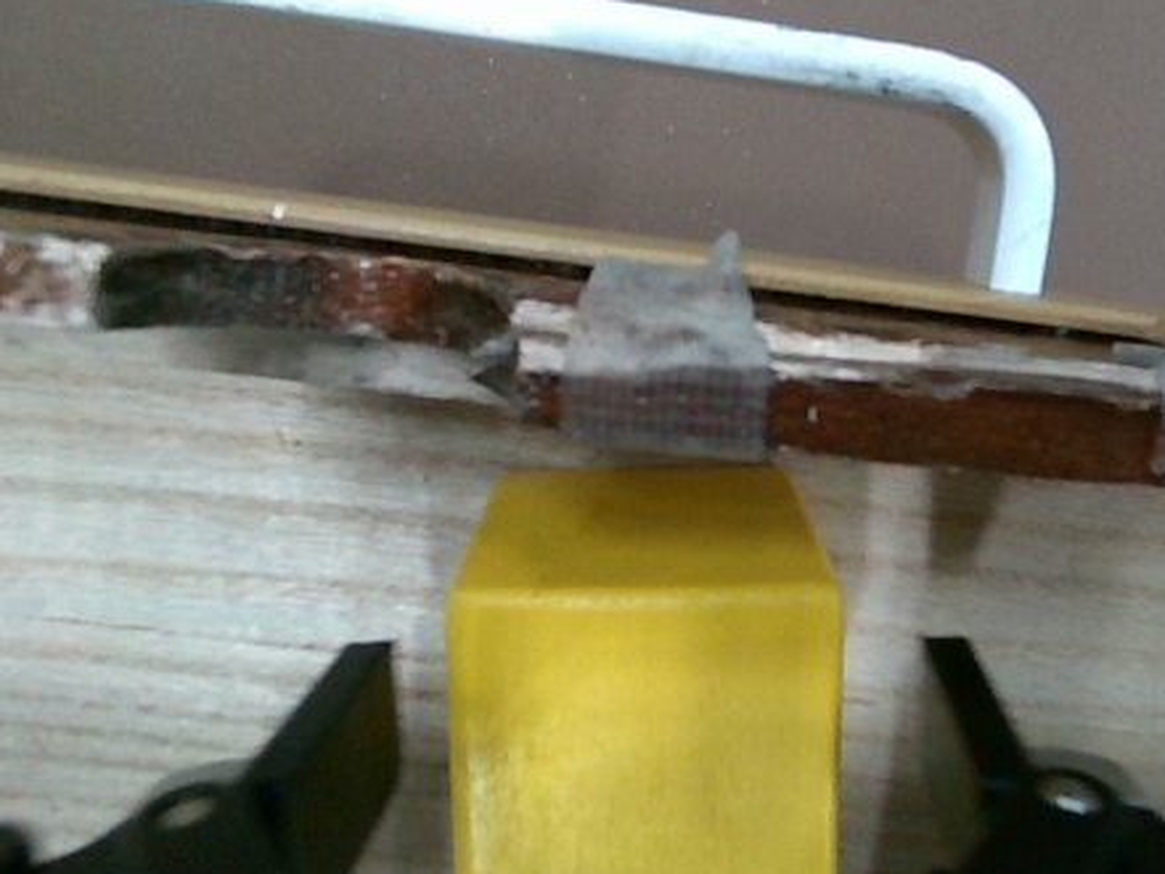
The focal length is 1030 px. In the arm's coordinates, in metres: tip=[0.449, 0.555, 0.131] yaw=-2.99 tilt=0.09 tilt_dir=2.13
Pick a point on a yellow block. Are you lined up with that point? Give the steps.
Yellow block: pixel (639, 679)
Going straight down, the gripper lands at: (659, 668)
Error right in the image ~ -0.001 m
Error up in the image ~ 0.022 m
Image right, in the arm's axes = (cos(yaw), sin(yaw)) = (cos(-2.99), sin(-2.99)) = (-0.989, -0.151)
Image up, in the arm's axes = (-sin(yaw), cos(yaw)) = (0.151, -0.989)
Move = error right * image right + error up * image up = -0.001 * (-0.989, -0.151) + 0.022 * (0.151, -0.989) = (0.004, -0.022) m
New position = tip + move = (0.449, 0.555) + (0.004, -0.022) = (0.453, 0.533) m
Distance to move = sqrt(0.004**2 + (-0.022)**2) = 0.022 m
Lined up (within 0.02 m)? 0.022 >= 0.02, so no
